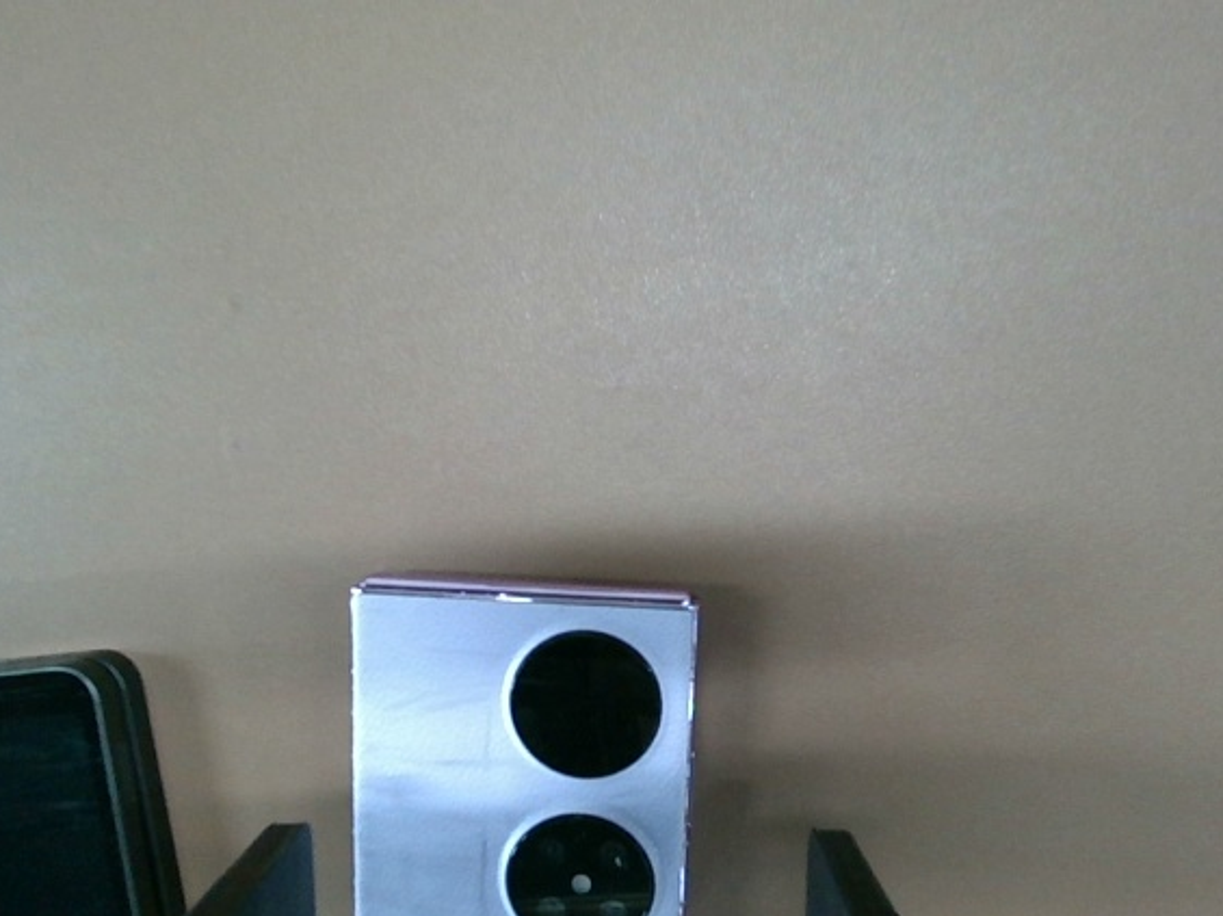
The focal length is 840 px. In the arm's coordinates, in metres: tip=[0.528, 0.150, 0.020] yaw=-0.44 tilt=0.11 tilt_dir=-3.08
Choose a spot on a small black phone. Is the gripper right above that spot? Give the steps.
Small black phone: pixel (35, 791)
Going straight down, the gripper lands at: (573, 809)
Gap right in the picture ≈ -0.126 m
Gap up in the picture ≈ -0.001 m
Picture right, in the arm's axes = (cos(yaw), sin(yaw)) = (cos(-0.44), sin(-0.44)) = (0.905, -0.426)
Picture up, in the arm's axes = (-sin(yaw), cos(yaw)) = (0.426, 0.905)
Move = gap right × picture right + gap up × picture up = -0.126 × (0.905, -0.426) + (-0.001) × (0.426, 0.905) = (-0.114, 0.053) m
New position = tip + move = (0.528, 0.150) + (-0.114, 0.053) = (0.414, 0.203) m
Length of the move = √((-0.114)² + 0.053²) = 0.126 m
Lined up (within 0.02 m)? 0.126 ≥ 0.02, so no
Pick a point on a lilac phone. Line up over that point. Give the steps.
Lilac phone: pixel (522, 771)
Going straight down, the gripper lands at: (573, 809)
Gap right in the picture ≈ -0.011 m
Gap up in the picture ≈ 0.008 m
Picture right, in the arm's axes = (cos(yaw), sin(yaw)) = (cos(-0.44), sin(-0.44)) = (0.905, -0.426)
Picture up, in the arm's axes = (-sin(yaw), cos(yaw)) = (0.426, 0.905)
Move = gap right × picture right + gap up × picture up = -0.011 × (0.905, -0.426) + 0.008 × (0.426, 0.905) = (-0.007, 0.012) m
New position = tip + move = (0.528, 0.150) + (-0.007, 0.012) = (0.521, 0.162) m
Length of the move = √((-0.007)² + 0.012²) = 0.014 m
Already lined up (within 0.02 m)? 0.014 < 0.02, so yes
